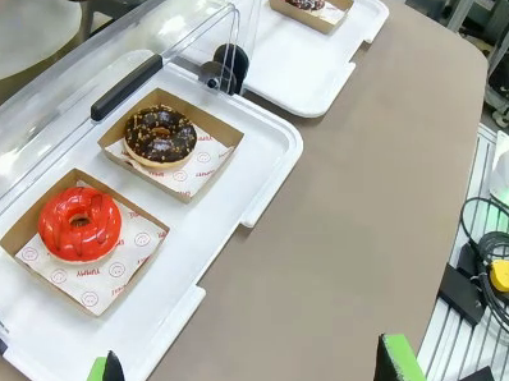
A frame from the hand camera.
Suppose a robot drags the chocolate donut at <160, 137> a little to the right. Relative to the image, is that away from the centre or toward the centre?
toward the centre
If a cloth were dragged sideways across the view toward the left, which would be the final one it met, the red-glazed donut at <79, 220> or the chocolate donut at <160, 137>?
the red-glazed donut
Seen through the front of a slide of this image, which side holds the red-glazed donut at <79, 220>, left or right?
left
